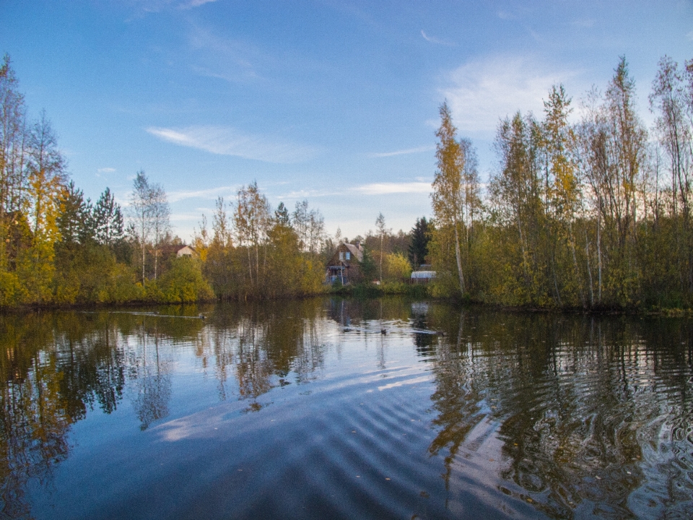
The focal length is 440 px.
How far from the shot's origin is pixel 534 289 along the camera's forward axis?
2538 cm

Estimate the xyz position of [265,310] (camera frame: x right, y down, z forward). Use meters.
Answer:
(-5.94, 3.67, 32.12)

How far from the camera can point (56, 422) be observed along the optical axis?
7312 millimetres

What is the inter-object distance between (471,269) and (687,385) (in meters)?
25.0

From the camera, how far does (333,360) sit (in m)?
12.3

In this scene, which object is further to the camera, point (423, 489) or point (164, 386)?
point (164, 386)

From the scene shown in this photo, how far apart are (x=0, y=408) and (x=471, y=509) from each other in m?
8.44

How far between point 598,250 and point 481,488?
21.3 metres

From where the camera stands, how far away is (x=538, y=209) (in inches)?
974

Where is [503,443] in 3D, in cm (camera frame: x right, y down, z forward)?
(210, 246, 589)

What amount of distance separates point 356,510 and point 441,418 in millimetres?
3007

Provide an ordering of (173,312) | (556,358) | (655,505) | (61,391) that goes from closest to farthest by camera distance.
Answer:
(655,505) < (61,391) < (556,358) < (173,312)

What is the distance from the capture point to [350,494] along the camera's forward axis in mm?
4641

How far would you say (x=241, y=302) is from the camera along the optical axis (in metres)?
42.7

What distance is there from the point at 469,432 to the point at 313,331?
43.8 ft

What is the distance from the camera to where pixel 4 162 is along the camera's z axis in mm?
25750

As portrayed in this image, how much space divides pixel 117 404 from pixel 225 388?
80.0 inches

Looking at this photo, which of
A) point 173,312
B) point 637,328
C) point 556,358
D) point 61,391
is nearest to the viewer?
point 61,391

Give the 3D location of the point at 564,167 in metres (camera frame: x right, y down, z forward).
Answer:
(11.42, -4.83, 23.05)

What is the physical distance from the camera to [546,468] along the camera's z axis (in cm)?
510

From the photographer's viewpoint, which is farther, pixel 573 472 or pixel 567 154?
pixel 567 154

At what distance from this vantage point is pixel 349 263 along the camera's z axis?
228 feet

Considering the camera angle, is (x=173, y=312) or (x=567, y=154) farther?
(x=173, y=312)
